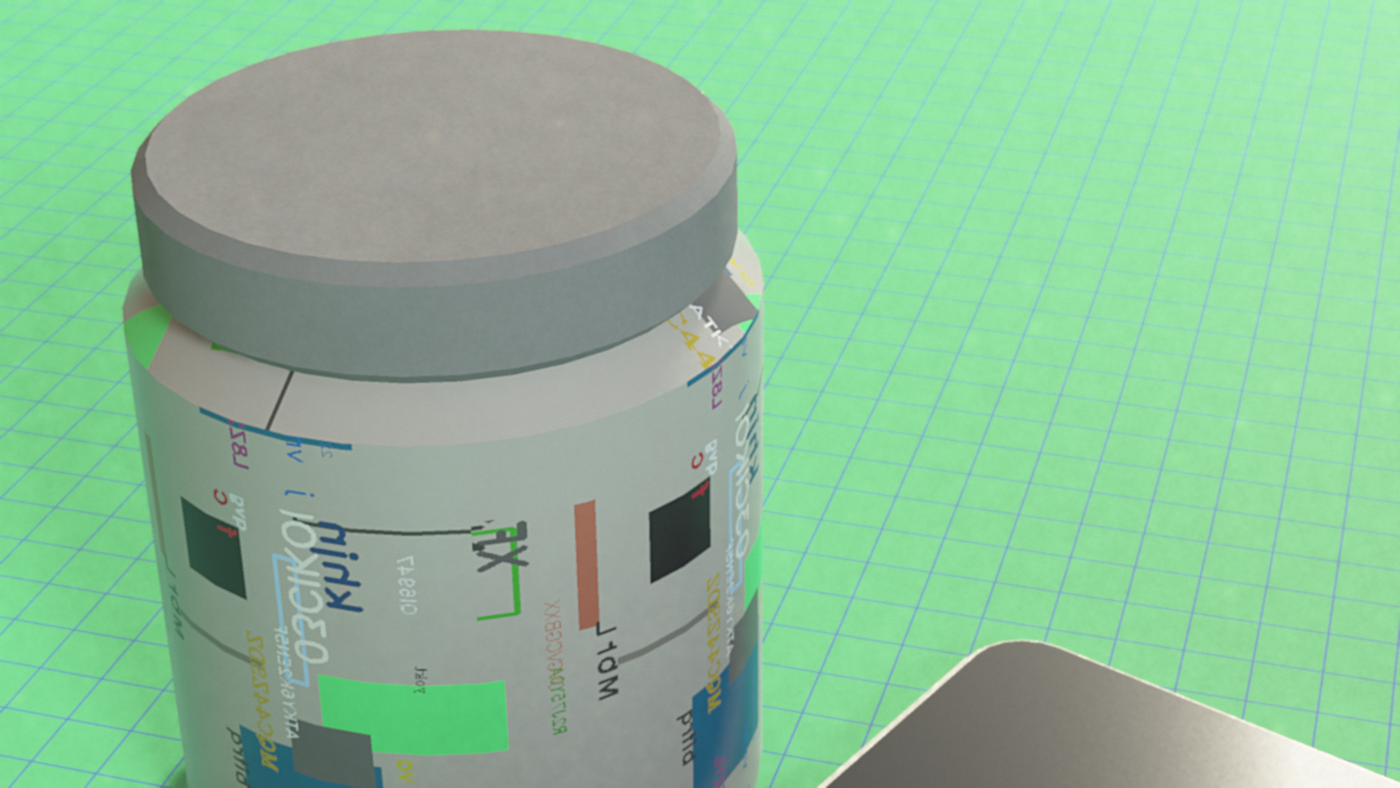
Operator: depth of the jar at (453, 419)
Tell me briefly.
Robot: I'd estimate 27.6 cm.
Operator: How far from the camera would you say the surface at (344, 750) is? Tell me briefly.
Robot: Its depth is about 29.8 cm.
Operator: Which object, the surface at (648, 103) or the surface at (158, 628), has more distance to the camera? Tell me briefly.
Robot: It would be the surface at (158, 628).
Operator: depth check: the surface at (319, 269) vs the surface at (1096, 389), which is farther
Tell me briefly.
Robot: I'd go with the surface at (1096, 389).
Operator: i need the depth for the surface at (691, 653)
Tell me briefly.
Robot: Somewhere near 30.6 cm.
Operator: Would you say the surface at (222, 369) sits under 21 cm away from the camera? Return a boolean.
Robot: false
Operator: How much is the distance from the jar at (453, 419) to the surface at (648, 103)? Tell me briefly.
Robot: Roughly 5.3 cm.
